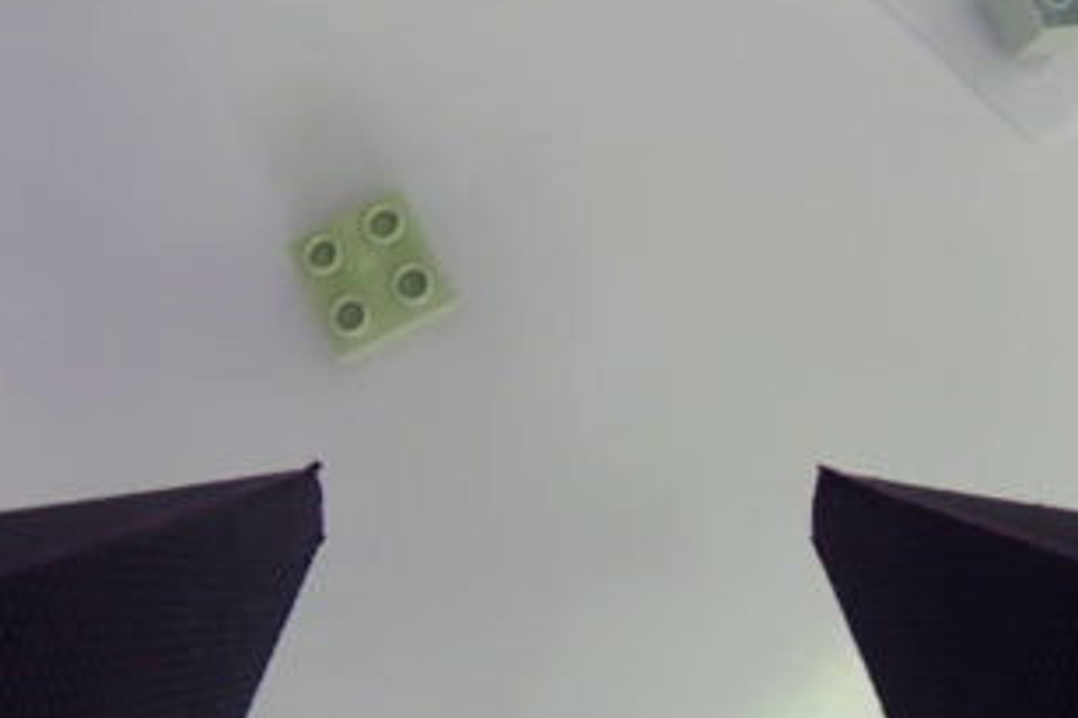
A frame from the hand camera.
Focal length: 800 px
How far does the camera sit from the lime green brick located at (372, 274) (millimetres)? 184 mm
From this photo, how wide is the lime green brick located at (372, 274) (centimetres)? 3.2 cm
